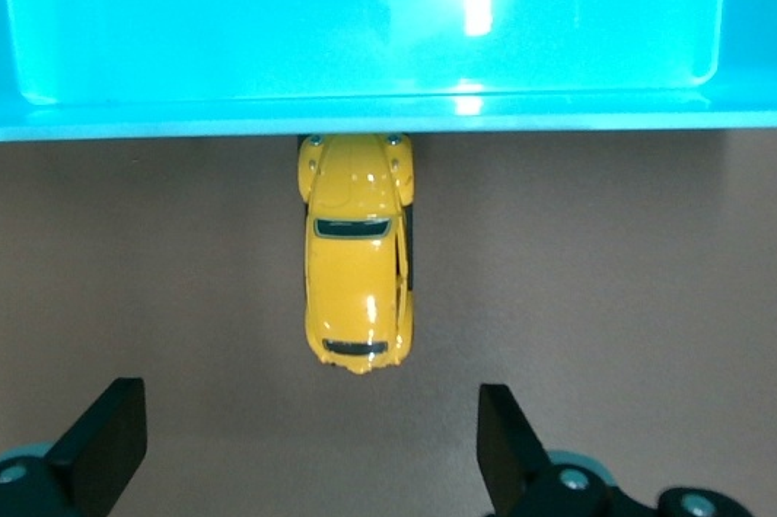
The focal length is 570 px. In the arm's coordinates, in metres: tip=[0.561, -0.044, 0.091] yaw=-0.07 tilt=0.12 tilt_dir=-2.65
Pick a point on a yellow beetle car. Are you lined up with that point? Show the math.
Yellow beetle car: pixel (359, 268)
Where the gripper would land: (339, 332)
Error right in the picture ≈ 0.009 m
Error up in the picture ≈ 0.027 m
Picture right, in the arm's axes = (cos(yaw), sin(yaw)) = (cos(-0.07), sin(-0.07)) = (0.998, -0.070)
Picture up, in the arm's axes = (-sin(yaw), cos(yaw)) = (0.070, 0.998)
Move = error right × picture right + error up × picture up = 0.009 × (0.998, -0.070) + 0.027 × (0.070, 0.998) = (0.011, 0.026) m
New position = tip + move = (0.561, -0.044) + (0.011, 0.026) = (0.572, -0.018) m
Distance to move = √(0.011² + 0.026²) = 0.028 m
Lined up (within 0.02 m)? 0.028 ≥ 0.02, so no
